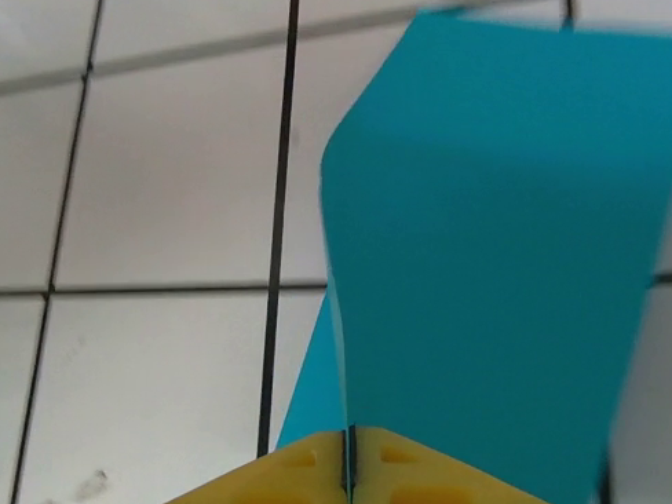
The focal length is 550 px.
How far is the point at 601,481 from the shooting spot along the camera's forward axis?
14.2cm

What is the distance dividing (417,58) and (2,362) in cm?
20.0

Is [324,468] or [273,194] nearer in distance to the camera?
[324,468]

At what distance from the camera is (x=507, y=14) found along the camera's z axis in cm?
18.6

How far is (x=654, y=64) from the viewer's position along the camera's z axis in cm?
16.5

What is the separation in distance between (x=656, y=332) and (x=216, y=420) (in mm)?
137

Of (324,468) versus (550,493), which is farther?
(550,493)

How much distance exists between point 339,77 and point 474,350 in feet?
0.362

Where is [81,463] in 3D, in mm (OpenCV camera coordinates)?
(-91, 76, 193)

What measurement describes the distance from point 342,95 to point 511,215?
0.077 m

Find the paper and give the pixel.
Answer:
(504, 241)

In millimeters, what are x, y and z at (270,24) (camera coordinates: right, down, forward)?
(-26, -91, 218)

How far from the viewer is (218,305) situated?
0.193 metres

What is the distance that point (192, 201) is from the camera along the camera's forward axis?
0.208m

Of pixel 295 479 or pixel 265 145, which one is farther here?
pixel 265 145

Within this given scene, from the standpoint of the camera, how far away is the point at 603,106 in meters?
0.165

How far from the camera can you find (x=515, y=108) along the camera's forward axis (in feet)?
0.567

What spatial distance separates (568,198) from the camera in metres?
0.159
